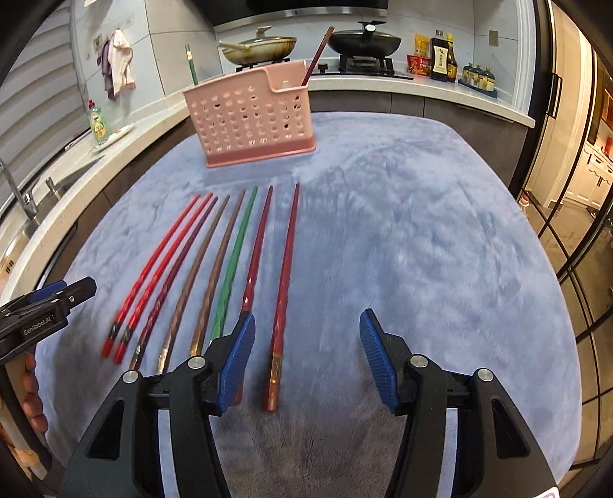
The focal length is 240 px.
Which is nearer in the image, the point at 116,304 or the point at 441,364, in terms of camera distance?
the point at 441,364

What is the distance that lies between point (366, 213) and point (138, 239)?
287 millimetres

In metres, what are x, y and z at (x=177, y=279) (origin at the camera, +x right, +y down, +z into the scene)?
(-0.127, 0.022, 0.207)

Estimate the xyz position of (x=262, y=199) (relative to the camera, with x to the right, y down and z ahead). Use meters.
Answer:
(-0.054, -0.068, 0.271)

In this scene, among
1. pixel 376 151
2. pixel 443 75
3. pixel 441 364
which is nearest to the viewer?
pixel 441 364

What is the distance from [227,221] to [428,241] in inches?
8.29

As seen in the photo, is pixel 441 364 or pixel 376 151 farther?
pixel 376 151

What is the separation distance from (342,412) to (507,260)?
20.5 cm

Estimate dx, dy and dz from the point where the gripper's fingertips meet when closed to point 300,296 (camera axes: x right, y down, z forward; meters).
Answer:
(-0.007, -0.007, 0.052)

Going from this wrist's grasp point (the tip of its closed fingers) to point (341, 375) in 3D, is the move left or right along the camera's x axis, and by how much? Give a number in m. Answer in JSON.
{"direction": "right", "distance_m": 0.020}

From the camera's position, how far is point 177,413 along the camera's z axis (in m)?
0.05

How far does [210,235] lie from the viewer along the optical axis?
0.785 feet

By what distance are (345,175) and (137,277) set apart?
10.89 inches

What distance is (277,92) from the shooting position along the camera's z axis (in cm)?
26.7

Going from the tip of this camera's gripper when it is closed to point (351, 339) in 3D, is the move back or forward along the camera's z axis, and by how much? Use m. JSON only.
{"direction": "forward", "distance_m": 0.024}

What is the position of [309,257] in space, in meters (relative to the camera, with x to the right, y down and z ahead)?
(0.001, 0.000, 0.205)

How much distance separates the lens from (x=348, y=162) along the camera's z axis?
30.7 centimetres

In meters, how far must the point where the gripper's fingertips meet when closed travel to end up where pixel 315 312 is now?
0.04

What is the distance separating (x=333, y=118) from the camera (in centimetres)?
45.2

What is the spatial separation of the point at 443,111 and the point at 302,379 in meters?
0.89

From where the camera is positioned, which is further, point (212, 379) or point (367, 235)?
point (367, 235)

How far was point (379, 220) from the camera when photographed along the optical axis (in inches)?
8.86

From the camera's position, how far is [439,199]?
0.24 metres

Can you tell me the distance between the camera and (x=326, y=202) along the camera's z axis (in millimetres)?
252

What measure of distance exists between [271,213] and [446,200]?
7.94 inches

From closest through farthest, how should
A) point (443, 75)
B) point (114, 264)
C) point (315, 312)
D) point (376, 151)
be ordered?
point (315, 312) → point (114, 264) → point (376, 151) → point (443, 75)

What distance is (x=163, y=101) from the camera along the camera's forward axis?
25.02 inches
